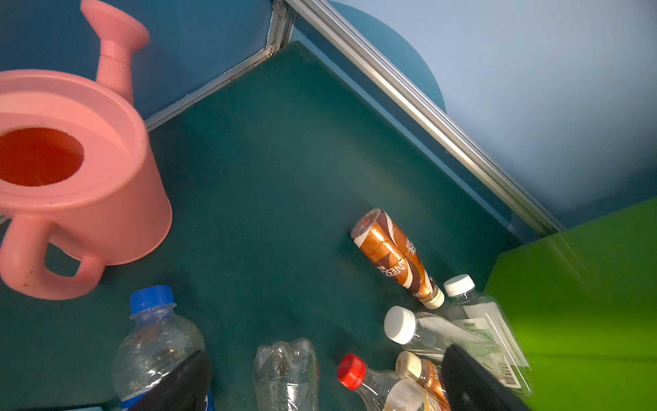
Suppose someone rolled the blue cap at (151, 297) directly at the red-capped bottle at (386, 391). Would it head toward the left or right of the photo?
right

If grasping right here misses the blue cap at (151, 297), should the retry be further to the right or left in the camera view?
left

